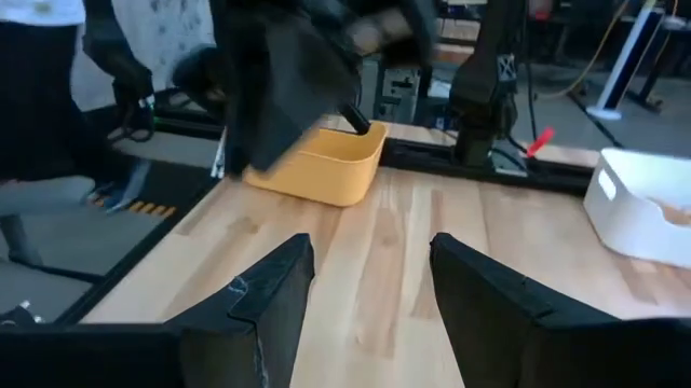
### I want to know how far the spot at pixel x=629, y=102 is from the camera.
It's about 3.551 meters away.

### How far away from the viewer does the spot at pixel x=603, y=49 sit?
The depth is 3.281 meters.

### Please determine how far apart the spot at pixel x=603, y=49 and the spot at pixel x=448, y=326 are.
About 4.245 meters, straight-line.

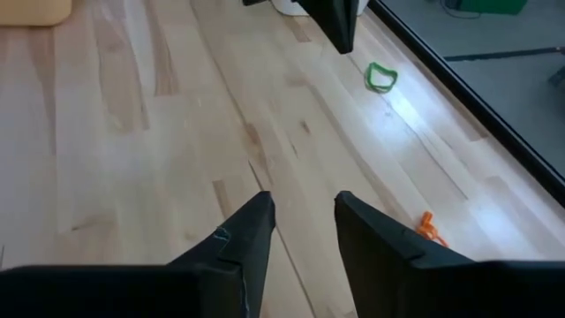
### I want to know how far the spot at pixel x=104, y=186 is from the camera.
It's about 0.262 meters away.

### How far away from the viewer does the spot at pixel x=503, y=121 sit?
The depth is 0.410 meters.

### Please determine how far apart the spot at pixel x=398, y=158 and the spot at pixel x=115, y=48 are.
About 0.389 meters, straight-line.

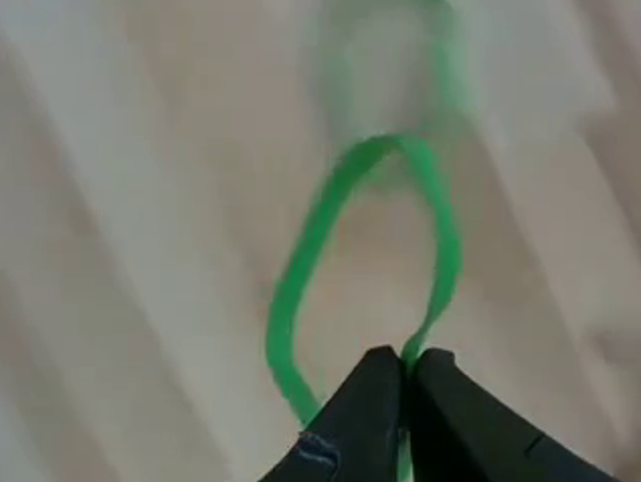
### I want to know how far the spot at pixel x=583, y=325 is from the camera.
It's about 0.220 meters away.

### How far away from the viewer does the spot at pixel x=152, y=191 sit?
The depth is 0.240 meters.

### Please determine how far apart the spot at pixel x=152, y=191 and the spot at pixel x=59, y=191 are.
About 0.036 meters, straight-line.

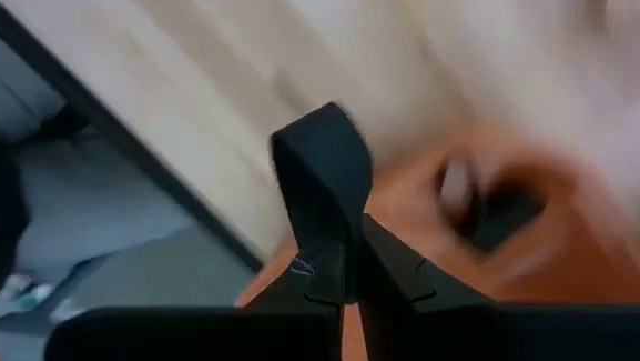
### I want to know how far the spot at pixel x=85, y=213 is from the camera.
It's about 0.553 meters away.

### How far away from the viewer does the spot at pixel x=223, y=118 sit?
The depth is 0.237 meters.

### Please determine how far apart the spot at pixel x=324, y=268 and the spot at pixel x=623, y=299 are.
About 0.202 meters, straight-line.

